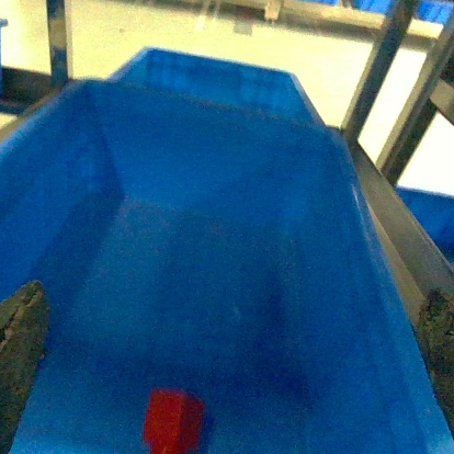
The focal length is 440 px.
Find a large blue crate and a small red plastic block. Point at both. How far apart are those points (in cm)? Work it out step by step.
Large blue crate: at (274, 92), depth ≈ 92.3 cm
Small red plastic block: at (174, 415), depth ≈ 32.3 cm
Gap across the image ≈ 43.1 cm
Depth gap = 92.3 − 32.3 = 60.0 cm
Distance = √(gap across the image² + depth gap²) = √(43.1² + 60.0²) = 73.9 cm
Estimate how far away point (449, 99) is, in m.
0.809
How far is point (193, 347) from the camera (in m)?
0.438
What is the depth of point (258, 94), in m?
0.941
